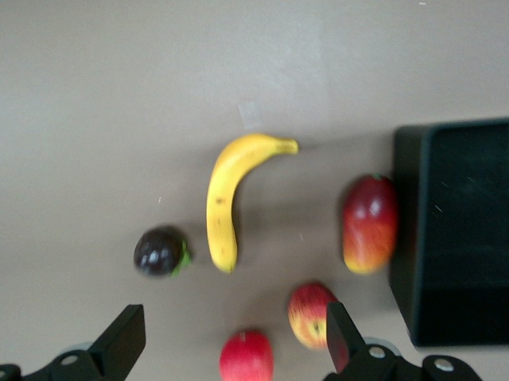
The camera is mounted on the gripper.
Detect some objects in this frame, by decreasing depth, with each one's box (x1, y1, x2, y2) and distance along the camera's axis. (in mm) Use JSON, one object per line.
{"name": "black plastic bin", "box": [390, 119, 509, 346], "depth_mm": 407}
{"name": "red apple", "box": [220, 330, 274, 381], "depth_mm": 402}
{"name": "red apple", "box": [288, 282, 337, 349], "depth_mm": 374}
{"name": "yellow banana", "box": [207, 133, 298, 273], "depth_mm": 342}
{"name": "red apple", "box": [342, 175, 398, 274], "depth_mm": 333}

